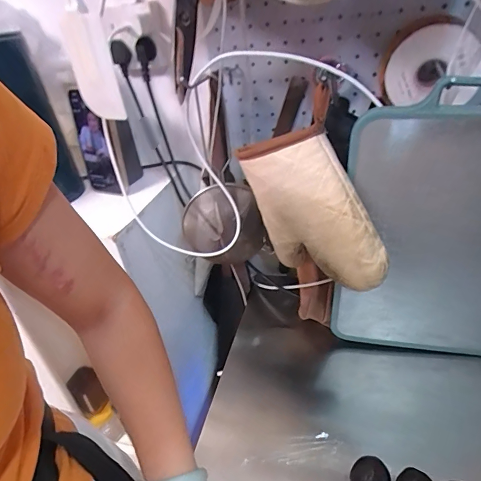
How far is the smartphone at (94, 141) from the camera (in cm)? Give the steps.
Edge pixels: (77, 90), (106, 192)
True size across the line of sight ≈ 16.5 cm
Size in the image = sqrt((106 - 77)^2 + (192 - 90)^2) = 106 px
Focal length ≈ 370 px
Distance from the camera = focal length * true size / size in the image = 370 * 16.5 / 106 = 57.6 cm
